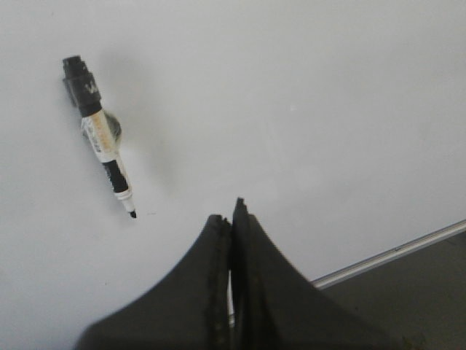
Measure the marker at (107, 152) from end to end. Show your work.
Real span ≈ 14.0 cm
Edges: (69, 57), (133, 217)
Span in the image = √((133 − 69)² + (217 − 57)²) = 172 px
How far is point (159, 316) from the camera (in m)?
0.061
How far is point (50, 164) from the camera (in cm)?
30.3
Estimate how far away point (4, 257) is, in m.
0.319
